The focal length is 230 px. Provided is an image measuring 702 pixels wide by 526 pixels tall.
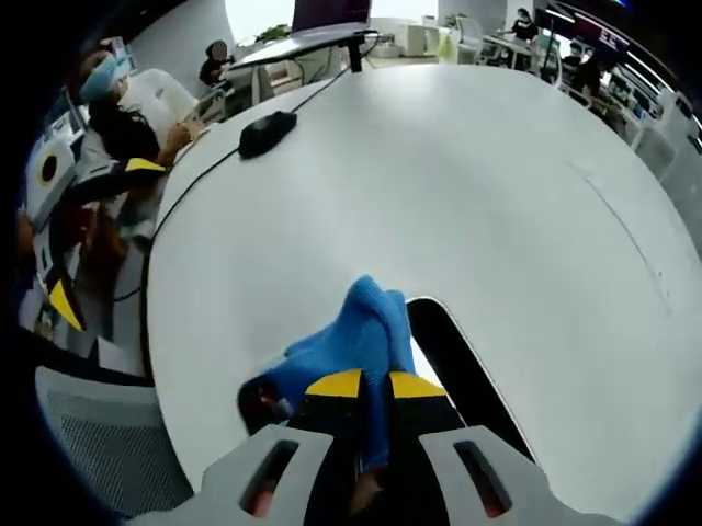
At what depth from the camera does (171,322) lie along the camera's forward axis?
161 millimetres

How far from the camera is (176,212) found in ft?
0.773

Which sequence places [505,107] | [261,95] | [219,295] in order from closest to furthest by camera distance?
[219,295]
[505,107]
[261,95]

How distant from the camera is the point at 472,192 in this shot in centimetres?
19.2

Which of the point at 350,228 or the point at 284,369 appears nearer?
the point at 284,369

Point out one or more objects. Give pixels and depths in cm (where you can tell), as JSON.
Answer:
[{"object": "cloth", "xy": [357, 333], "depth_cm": 12.3}, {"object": "mirror", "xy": [465, 366]}, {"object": "mesh chair", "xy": [100, 438]}]

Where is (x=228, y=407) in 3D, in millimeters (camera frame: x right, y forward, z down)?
(-101, 127, 103)

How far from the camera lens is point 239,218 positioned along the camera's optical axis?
0.676 ft

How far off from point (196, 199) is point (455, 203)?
0.306 metres

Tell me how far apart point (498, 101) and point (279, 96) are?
0.446m

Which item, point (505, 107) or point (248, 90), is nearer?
point (505, 107)

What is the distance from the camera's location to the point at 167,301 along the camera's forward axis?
17.2 cm

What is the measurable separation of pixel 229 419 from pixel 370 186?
229 mm

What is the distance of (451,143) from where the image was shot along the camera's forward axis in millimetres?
230

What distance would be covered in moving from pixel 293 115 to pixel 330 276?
10.17 inches

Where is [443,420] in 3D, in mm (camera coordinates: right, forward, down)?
(26, 62, 51)

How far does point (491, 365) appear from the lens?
0.412 feet

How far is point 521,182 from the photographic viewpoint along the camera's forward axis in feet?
0.640
